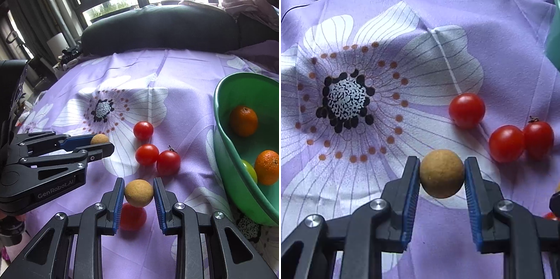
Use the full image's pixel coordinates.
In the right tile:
The real width of the tan round fruit @ (441, 178) is roughly 0.9 in.
The tan round fruit @ (441, 178) lies at roughly 4.2 in from the camera.
